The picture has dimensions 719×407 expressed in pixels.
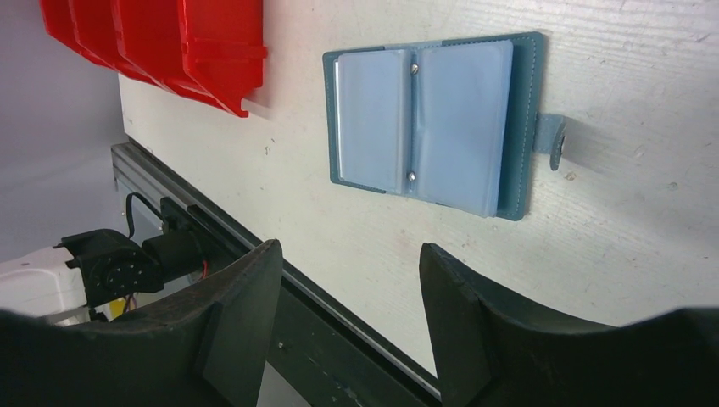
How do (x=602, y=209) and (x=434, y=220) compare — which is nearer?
(x=602, y=209)

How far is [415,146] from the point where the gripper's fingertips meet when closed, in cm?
12.6

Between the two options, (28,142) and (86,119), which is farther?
(86,119)

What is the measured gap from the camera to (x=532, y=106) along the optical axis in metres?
0.199

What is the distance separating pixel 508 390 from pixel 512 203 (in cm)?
16.8

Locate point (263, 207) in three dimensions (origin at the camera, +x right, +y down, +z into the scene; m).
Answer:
(-0.101, 0.005, 0.400)

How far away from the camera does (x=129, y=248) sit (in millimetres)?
416

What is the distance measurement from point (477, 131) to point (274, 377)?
1.365ft

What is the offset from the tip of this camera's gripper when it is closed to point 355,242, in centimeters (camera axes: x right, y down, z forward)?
(0.2, 1.6, 17.2)

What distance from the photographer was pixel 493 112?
7.83 inches

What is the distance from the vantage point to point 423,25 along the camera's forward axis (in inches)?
9.13

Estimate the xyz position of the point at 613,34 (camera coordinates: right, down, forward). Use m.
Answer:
(0.122, -0.080, 0.173)

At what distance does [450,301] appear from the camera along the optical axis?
0.329ft

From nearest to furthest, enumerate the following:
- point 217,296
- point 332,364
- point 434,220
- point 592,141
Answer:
point 217,296, point 592,141, point 434,220, point 332,364

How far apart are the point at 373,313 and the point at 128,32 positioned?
13.41 inches

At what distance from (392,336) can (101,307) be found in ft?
1.058

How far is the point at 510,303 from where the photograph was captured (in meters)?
0.082

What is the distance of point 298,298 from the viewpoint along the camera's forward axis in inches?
15.71

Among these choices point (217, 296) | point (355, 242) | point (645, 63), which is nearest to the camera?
point (217, 296)

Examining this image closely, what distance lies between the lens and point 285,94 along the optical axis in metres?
0.331

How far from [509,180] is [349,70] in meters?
0.137

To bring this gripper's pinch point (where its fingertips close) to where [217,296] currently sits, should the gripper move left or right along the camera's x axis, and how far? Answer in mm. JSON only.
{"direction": "left", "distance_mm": 30}

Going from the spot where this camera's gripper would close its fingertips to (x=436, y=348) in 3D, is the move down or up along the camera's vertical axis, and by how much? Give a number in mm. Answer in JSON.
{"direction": "down", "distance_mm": 28}

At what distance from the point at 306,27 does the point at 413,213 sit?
0.562ft

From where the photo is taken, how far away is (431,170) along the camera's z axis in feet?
0.799

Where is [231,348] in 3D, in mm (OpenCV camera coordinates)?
(-30, 35, 87)

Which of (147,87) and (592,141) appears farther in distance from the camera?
(147,87)
